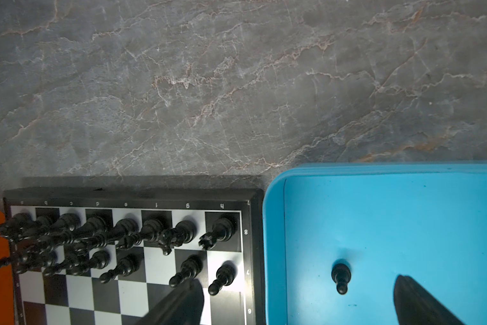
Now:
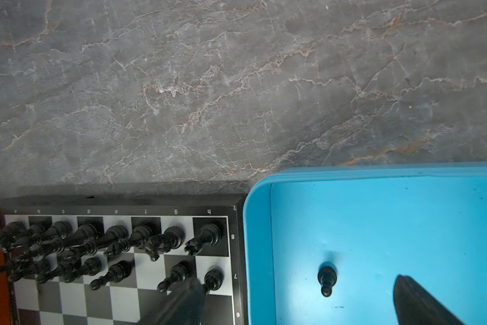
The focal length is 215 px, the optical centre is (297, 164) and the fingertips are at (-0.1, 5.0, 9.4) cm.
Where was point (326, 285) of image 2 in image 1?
[342, 282]
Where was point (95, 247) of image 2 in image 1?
[105, 240]
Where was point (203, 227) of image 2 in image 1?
[216, 222]
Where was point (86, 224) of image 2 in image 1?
[95, 217]
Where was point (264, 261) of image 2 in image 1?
[278, 257]
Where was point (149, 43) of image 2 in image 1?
[161, 33]
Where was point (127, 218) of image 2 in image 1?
[138, 211]
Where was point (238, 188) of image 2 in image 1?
[251, 183]
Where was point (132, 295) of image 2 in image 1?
[141, 289]
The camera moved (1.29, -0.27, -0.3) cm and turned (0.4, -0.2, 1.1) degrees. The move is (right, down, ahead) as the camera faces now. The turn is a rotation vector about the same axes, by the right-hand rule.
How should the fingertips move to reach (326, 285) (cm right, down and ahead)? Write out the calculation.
Match in image 1: (342, 282)
Lens distortion: small
Corrected for the turn = (342, 282) rotated by (-0.4, 0.2, -1.1) degrees = (345, 283)
Disparity in x = 345 - 326 = 19 px
Pixels from centre = 345 - 297 = 48 px
Depth = (focal length · move right - pixels from centre · move ahead) / disparity = (215 · 1.29 - 48 · (-0.3)) / 19 = (277.35 - (-14.4)) / 19 = 291.75 / 19 = 15.4 cm
Right of the camera ≈ 2.1 cm
Down from the camera ≈ 8.1 cm
Offset = (right, down, depth) - fingertips = (2.1, 8.1, 15.4) - (-0.1, 5.0, 9.4) = (2.2, 3.1, 6.0) cm
Is that point where the fingertips would close? no
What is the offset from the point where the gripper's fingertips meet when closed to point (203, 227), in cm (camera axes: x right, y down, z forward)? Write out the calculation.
Match in image 1: (216, 222)
Lens distortion: small
Corrected for the turn = (216, 222) rotated by (-0.4, 0.2, -1.1) degrees = (218, 225)
Disparity in x = 218 - 203 = 15 px
Pixels from centre = 218 - 297 = -79 px
Depth = (focal length · move right - pixels from centre · move ahead) / disparity = (215 · 1.29 - (-79) · (-0.3)) / 15 = (277.35 - 23.7) / 15 = 253.65 / 15 = 16.9 cm
Right of the camera ≈ -7.3 cm
Down from the camera ≈ 4.6 cm
Offset = (right, down, depth) - fingertips = (-7.3, 4.6, 16.9) - (-0.1, 5.0, 9.4) = (-7.2, -0.4, 7.5) cm
Is that point where the fingertips would close? no
